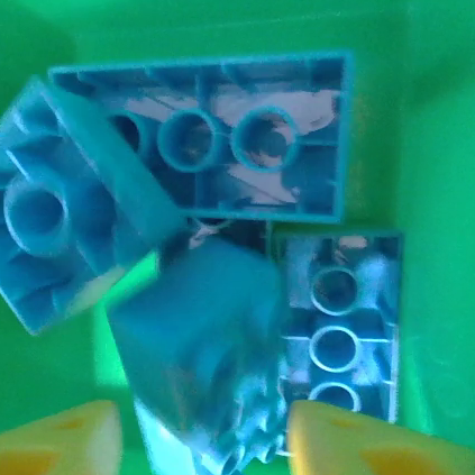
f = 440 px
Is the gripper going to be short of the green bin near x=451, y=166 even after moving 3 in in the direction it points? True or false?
false

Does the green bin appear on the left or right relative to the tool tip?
right

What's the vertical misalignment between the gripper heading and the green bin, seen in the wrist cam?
up by 2 in

